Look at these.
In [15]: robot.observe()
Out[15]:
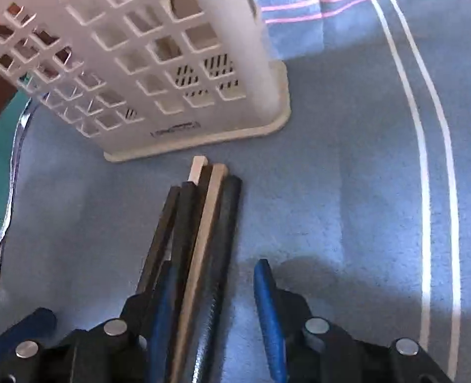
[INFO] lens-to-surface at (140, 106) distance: 15.8cm
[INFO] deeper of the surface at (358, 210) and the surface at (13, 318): the surface at (13, 318)
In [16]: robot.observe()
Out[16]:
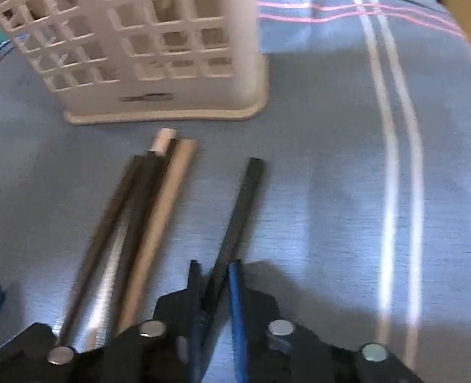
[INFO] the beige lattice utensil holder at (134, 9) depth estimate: 10.6cm
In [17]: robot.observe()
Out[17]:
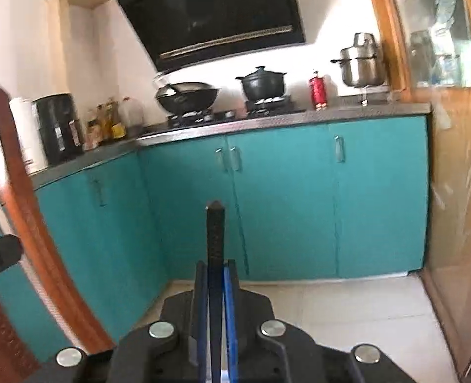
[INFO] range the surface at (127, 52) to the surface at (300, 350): 201.4cm
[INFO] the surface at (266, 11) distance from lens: 133.9cm
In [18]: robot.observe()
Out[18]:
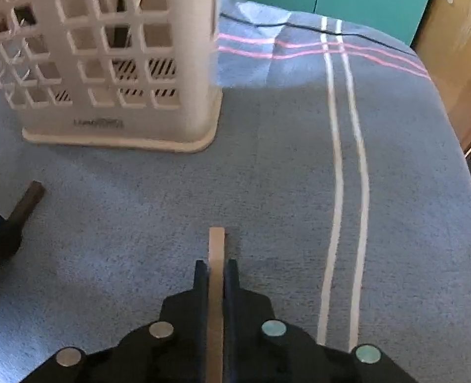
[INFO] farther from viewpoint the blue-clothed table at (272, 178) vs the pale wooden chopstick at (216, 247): the blue-clothed table
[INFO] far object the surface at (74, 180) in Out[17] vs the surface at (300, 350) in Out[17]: the surface at (74, 180) in Out[17]
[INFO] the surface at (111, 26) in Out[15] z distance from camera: 11.1cm
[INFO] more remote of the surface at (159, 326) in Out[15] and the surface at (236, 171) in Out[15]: the surface at (236, 171) in Out[15]
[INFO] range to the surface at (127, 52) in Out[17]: 170.9cm
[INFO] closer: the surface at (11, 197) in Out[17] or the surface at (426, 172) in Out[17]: the surface at (11, 197) in Out[17]
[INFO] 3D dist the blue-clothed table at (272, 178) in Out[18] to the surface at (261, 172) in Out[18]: 0.7cm
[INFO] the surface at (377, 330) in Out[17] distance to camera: 99.7cm
